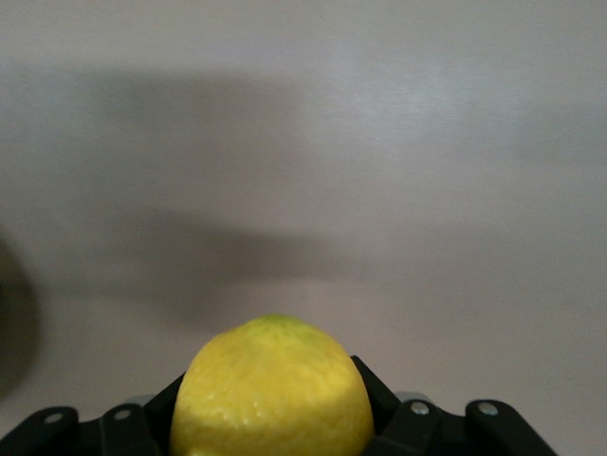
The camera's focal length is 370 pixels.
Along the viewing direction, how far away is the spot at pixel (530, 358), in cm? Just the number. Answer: 27.5
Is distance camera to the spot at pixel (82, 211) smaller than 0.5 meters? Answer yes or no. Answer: yes
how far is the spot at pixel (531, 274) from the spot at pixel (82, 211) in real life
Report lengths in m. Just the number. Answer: 0.304
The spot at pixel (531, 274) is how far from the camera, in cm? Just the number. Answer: 25.4
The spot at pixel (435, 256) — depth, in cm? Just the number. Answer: 24.8
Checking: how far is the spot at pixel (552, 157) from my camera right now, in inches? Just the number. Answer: 9.1
